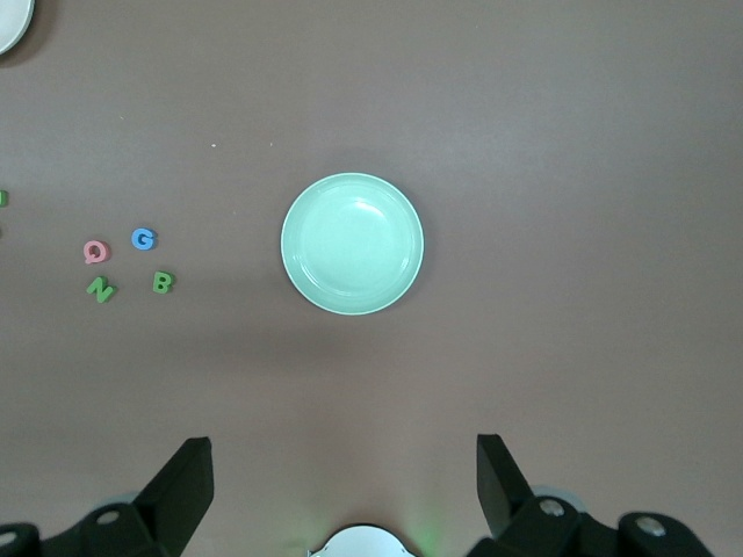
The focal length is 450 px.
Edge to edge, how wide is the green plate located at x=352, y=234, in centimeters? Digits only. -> 20
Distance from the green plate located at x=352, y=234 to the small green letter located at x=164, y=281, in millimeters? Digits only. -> 289
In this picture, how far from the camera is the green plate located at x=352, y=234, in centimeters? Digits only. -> 64
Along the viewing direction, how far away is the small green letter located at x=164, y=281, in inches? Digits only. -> 26
